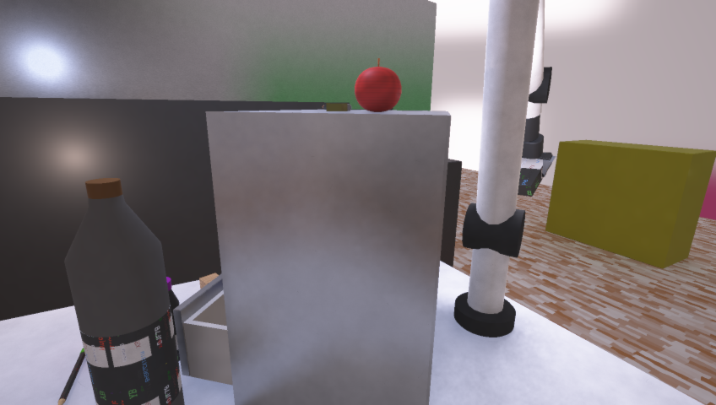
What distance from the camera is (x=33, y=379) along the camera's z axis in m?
0.515

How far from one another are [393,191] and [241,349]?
283mm

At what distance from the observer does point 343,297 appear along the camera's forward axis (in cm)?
39.0

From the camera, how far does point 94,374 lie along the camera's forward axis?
0.382 metres

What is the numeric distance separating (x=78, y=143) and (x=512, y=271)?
228.5 centimetres

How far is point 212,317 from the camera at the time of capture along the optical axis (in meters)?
0.533

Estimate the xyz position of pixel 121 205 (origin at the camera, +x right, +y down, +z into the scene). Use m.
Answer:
(-0.249, 0.003, 0.372)

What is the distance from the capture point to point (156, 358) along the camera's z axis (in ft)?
1.313

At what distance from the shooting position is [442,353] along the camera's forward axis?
57.7 cm

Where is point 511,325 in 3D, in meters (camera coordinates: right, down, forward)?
(0.269, 0.216, 0.622)

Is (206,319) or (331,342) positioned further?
(206,319)

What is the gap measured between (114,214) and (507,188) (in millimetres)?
521

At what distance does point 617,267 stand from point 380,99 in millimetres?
2641

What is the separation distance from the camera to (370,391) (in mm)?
414

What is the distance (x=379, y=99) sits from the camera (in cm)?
43.3

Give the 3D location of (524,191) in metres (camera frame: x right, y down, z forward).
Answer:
(0.442, -0.028, 0.938)

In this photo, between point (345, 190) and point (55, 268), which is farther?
point (55, 268)

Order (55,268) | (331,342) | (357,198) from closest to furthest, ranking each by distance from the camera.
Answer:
(357,198), (331,342), (55,268)

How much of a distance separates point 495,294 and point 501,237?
0.112 m

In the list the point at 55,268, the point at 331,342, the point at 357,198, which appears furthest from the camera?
the point at 55,268

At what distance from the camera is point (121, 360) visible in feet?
1.234

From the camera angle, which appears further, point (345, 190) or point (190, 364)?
point (190, 364)

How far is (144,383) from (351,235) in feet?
0.939
